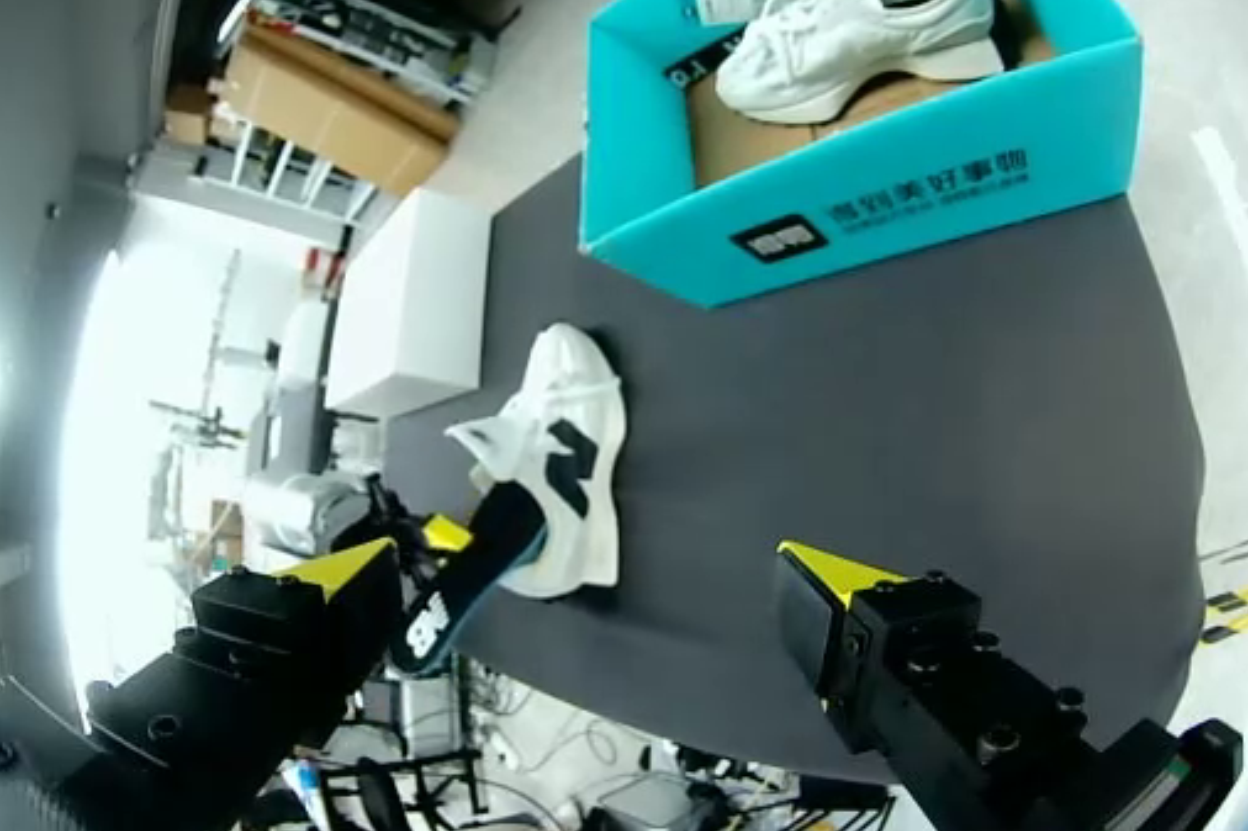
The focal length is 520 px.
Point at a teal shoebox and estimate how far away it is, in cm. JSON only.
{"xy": [985, 144], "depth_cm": 20.8}
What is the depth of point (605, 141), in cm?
41.8
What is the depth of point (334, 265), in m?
4.69
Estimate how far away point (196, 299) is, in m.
3.71
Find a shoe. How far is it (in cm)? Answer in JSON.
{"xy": [556, 437], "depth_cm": 50.1}
